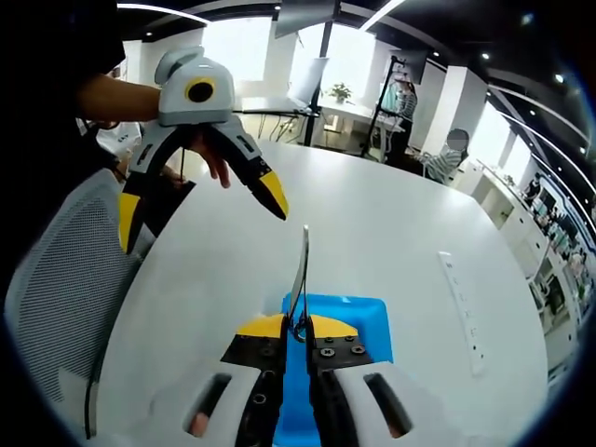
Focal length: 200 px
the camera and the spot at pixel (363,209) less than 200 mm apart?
no
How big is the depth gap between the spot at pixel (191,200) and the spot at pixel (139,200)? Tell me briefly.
The spot at pixel (191,200) sits 246 mm further back.
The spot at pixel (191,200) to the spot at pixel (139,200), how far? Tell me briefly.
approx 266 mm
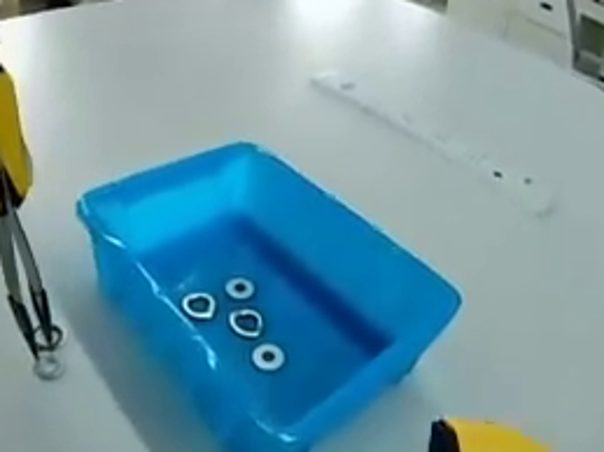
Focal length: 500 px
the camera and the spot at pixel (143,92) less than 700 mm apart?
yes
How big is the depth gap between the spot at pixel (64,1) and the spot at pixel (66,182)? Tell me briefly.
The spot at pixel (64,1) sits 1528 mm further back.
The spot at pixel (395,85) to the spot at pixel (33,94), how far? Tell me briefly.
approx 414 mm
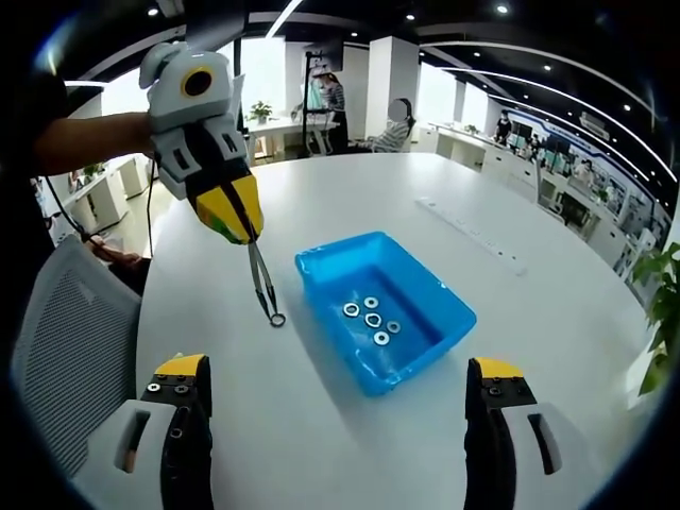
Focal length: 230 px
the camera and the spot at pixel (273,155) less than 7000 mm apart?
yes
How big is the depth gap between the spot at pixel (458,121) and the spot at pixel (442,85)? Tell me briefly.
The spot at pixel (458,121) sits 642 mm further back.
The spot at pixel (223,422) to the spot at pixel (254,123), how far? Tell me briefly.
approx 3245 mm
